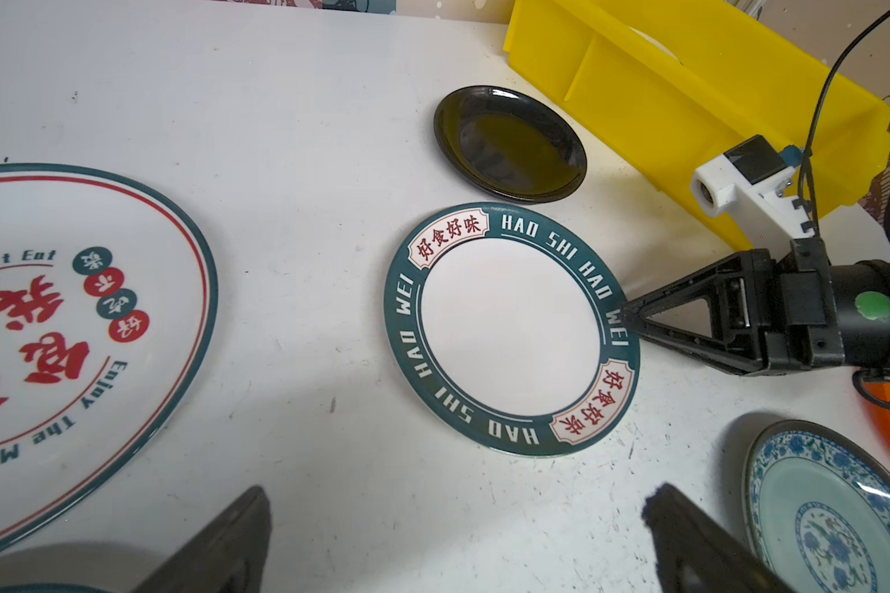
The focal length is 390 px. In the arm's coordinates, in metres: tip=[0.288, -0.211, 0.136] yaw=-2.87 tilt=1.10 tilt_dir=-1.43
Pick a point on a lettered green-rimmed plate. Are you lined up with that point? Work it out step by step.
Lettered green-rimmed plate: pixel (515, 350)
Where the gripper would land if it went straight down: (393, 544)
Offset right in the picture ≈ 0.075 m
Offset up in the picture ≈ 0.107 m
Picture right, in the arm's axes = (cos(yaw), sin(yaw)) = (cos(-2.87), sin(-2.87)) = (-0.963, -0.268)
Picture up, in the arm's axes = (-sin(yaw), cos(yaw)) = (0.268, -0.963)
Move = offset right × picture right + offset up × picture up = 0.075 × (-0.963, -0.268) + 0.107 × (0.268, -0.963) = (-0.044, -0.123) m
New position = tip + move = (0.288, -0.211) + (-0.044, -0.123) = (0.244, -0.334) m
Distance to move = √((-0.044)² + (-0.123)²) = 0.131 m
Lined up (within 0.02 m)? 0.131 ≥ 0.02, so no
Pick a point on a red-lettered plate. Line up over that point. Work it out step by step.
Red-lettered plate: pixel (65, 271)
Where the gripper would land if it went straight down: (393, 544)
Offset right in the picture ≈ -0.195 m
Offset up in the picture ≈ 0.122 m
Picture right, in the arm's axes = (cos(yaw), sin(yaw)) = (cos(-2.87), sin(-2.87)) = (-0.963, -0.268)
Picture up, in the arm's axes = (-sin(yaw), cos(yaw)) = (0.268, -0.963)
Move = offset right × picture right + offset up × picture up = -0.195 × (-0.963, -0.268) + 0.122 × (0.268, -0.963) = (0.220, -0.065) m
New position = tip + move = (0.288, -0.211) + (0.220, -0.065) = (0.508, -0.276) m
Distance to move = √(0.220² + (-0.065)²) = 0.229 m
Lined up to begin with (within 0.02 m)? 0.229 ≥ 0.02, so no
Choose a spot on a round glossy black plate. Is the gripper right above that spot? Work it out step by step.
Round glossy black plate: pixel (504, 137)
Where the gripper would land if it went straight down: (393, 544)
Offset right in the picture ≈ 0.080 m
Offset up in the picture ≈ 0.315 m
Picture right, in the arm's axes = (cos(yaw), sin(yaw)) = (cos(-2.87), sin(-2.87)) = (-0.963, -0.268)
Picture up, in the arm's axes = (-sin(yaw), cos(yaw)) = (0.268, -0.963)
Move = offset right × picture right + offset up × picture up = 0.080 × (-0.963, -0.268) + 0.315 × (0.268, -0.963) = (0.007, -0.325) m
New position = tip + move = (0.288, -0.211) + (0.007, -0.325) = (0.295, -0.536) m
Distance to move = √(0.007² + (-0.325)²) = 0.325 m
Lined up (within 0.02 m)? 0.325 ≥ 0.02, so no
